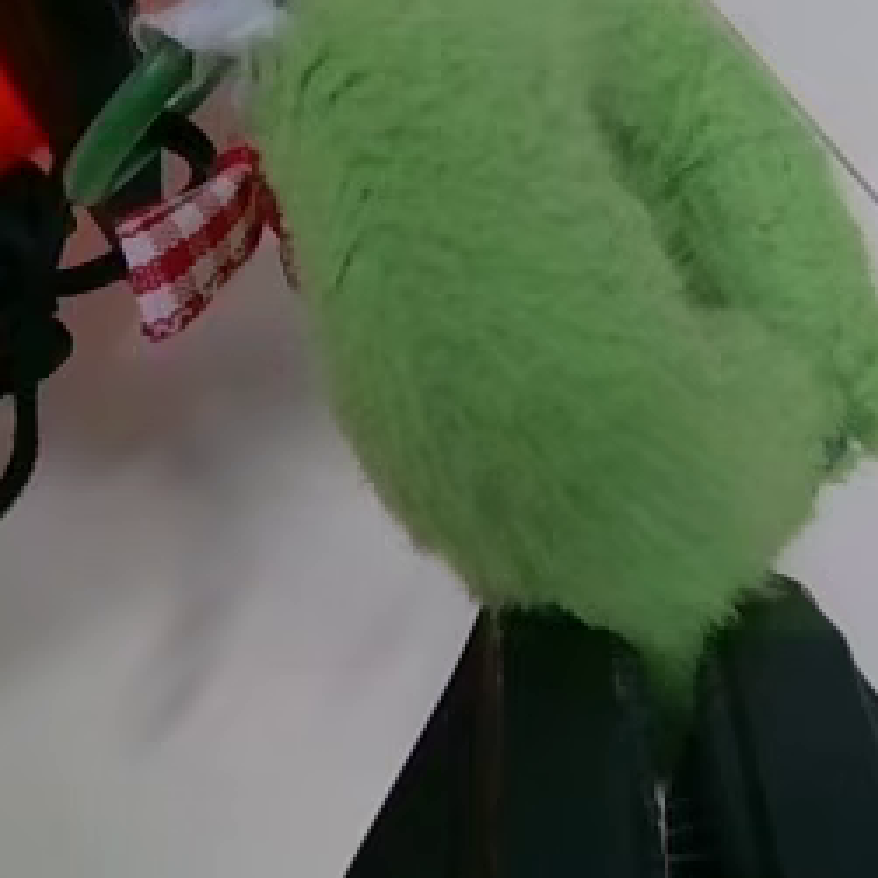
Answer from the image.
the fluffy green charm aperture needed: 4.7 cm
